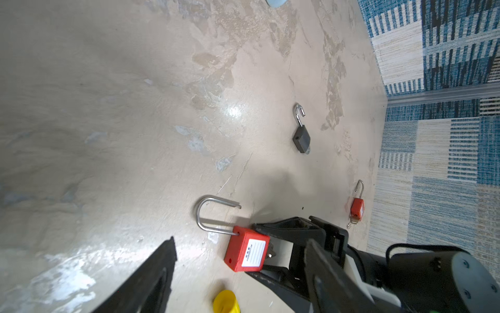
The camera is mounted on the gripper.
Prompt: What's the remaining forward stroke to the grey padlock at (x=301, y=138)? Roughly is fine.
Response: Roughly 7 in.

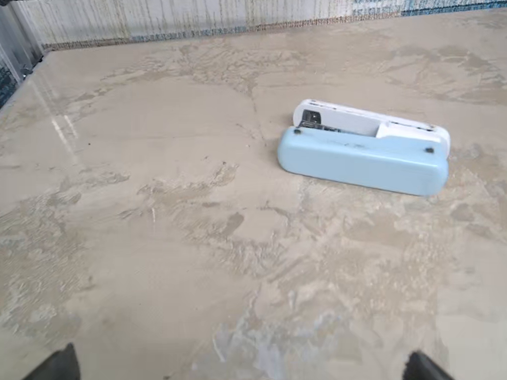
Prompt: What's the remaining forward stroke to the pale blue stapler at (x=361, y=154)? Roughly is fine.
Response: Roughly 5 in.

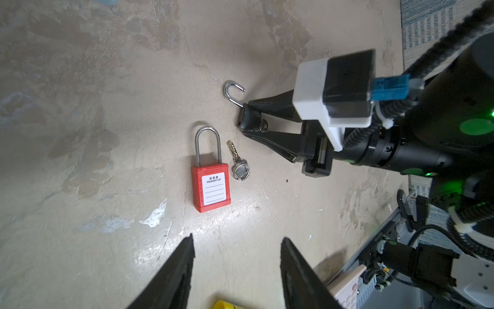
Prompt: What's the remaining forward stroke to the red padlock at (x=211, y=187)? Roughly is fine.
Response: Roughly 4 in.

